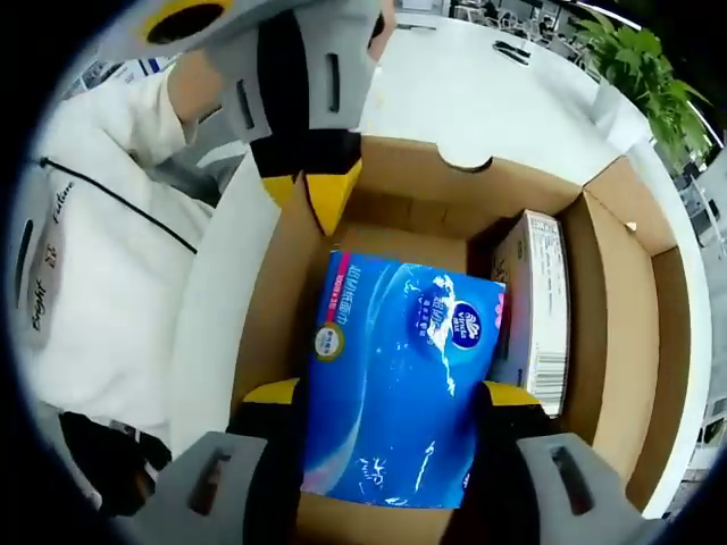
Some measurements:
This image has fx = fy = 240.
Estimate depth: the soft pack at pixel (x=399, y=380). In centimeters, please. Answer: 9.8 centimeters from the camera.
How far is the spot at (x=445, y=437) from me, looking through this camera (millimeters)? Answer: I'd estimate 90 millimeters.
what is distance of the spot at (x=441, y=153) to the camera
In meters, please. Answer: That's 0.112 meters.
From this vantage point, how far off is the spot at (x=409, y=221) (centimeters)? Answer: That's 17.3 centimeters.
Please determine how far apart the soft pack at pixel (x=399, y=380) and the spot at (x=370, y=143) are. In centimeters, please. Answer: Looks like 11.4 centimeters.
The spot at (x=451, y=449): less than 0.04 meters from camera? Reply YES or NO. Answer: NO
